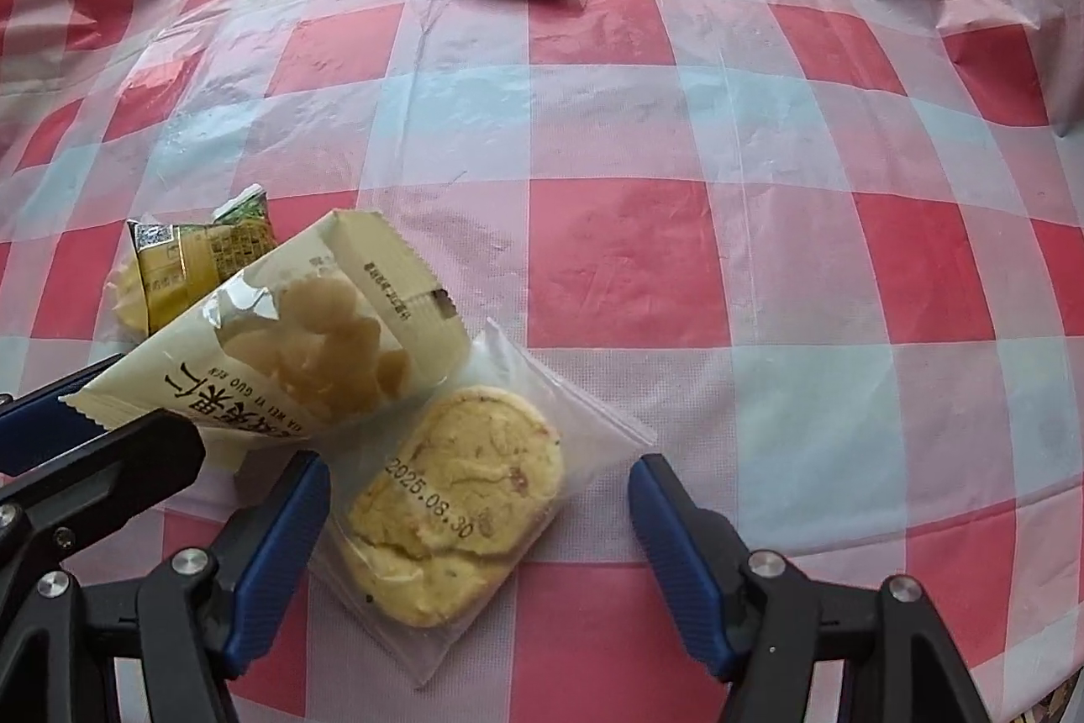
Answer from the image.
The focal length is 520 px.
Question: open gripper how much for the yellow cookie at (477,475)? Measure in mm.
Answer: 35mm

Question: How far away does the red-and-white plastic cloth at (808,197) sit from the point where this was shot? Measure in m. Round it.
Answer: 0.14m

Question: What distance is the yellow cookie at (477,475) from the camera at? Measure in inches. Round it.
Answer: 4in

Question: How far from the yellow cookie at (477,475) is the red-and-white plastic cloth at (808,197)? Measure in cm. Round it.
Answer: 13cm

